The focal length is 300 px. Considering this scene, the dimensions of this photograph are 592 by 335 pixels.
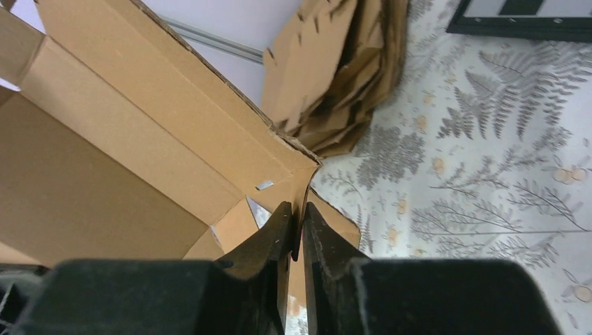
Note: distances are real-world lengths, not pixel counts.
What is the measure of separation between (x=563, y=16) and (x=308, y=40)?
0.495 meters

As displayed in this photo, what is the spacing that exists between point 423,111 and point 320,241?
292 millimetres

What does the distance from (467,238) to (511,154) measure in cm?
7.9

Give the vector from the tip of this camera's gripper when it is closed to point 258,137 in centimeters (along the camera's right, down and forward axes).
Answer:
(-2.1, -3.7, 1.8)

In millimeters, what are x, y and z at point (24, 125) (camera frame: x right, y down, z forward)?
(-187, -31, 204)

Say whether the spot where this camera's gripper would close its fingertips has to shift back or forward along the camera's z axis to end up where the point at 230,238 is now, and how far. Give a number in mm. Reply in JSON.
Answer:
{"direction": "forward", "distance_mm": 97}

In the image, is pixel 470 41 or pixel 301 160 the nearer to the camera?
pixel 301 160

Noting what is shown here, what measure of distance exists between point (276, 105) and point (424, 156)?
48.6cm

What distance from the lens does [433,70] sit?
0.334 metres

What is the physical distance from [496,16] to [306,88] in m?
0.365

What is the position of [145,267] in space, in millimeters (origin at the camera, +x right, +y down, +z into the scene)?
(-17, 11, 33)

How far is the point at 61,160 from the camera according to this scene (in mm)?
215

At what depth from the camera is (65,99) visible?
8.02 inches

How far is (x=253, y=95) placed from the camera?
95.3 cm

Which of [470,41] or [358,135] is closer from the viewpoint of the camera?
[470,41]

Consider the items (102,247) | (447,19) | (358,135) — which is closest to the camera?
(102,247)

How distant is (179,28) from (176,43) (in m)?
0.853

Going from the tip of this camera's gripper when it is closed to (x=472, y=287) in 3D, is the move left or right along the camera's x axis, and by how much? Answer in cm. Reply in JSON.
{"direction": "right", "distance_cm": 1.9}

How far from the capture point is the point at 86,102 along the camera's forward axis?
0.668ft

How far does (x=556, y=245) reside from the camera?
203mm

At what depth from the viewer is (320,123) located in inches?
19.27

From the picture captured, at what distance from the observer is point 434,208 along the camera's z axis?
29.9 cm

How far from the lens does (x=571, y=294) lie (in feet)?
0.627

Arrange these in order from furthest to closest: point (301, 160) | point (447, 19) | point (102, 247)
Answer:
point (447, 19) > point (102, 247) > point (301, 160)

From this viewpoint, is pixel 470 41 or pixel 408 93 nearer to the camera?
pixel 470 41

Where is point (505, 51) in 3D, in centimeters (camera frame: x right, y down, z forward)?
(18.2, -10.5, 26.3)

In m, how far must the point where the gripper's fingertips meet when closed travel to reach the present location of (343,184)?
0.314
